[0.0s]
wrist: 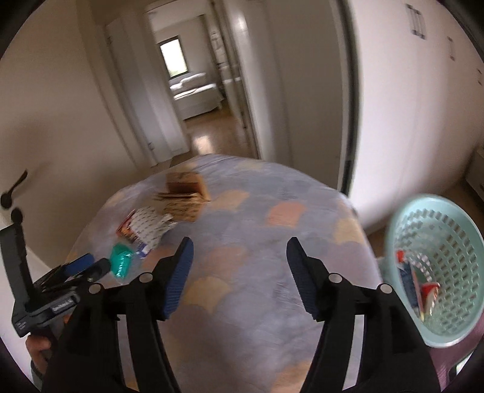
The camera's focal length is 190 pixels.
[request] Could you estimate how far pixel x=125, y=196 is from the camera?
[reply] It's about 37.7 centimeters away.
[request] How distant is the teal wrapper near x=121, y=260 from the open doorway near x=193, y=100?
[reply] Roughly 364.2 centimeters.
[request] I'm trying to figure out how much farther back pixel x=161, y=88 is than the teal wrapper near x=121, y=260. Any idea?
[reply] Just about 152.2 centimeters.
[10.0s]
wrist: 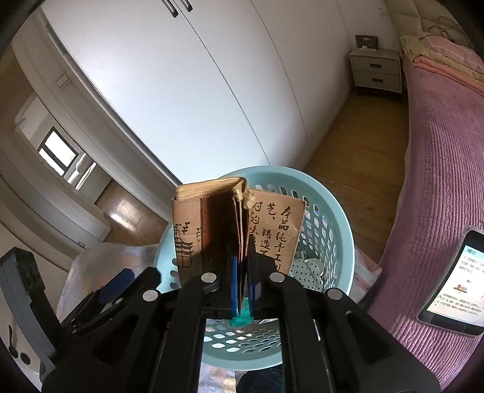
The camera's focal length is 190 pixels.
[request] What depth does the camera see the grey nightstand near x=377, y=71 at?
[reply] The camera is 99.9 centimeters from the grey nightstand near x=377, y=71.
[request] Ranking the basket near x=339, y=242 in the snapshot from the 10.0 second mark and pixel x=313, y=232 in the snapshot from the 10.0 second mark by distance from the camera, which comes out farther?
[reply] The farther one is pixel x=313, y=232 in the snapshot from the 10.0 second mark.
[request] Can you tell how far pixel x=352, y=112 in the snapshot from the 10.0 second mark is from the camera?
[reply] Roughly 121.8 centimeters from the viewpoint.
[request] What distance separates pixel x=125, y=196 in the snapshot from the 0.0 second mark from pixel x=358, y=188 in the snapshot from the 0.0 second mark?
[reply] Approximately 71.1 centimeters.
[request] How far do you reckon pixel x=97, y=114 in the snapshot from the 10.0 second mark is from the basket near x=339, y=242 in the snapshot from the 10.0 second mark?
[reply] Around 112.4 centimeters, point to point.
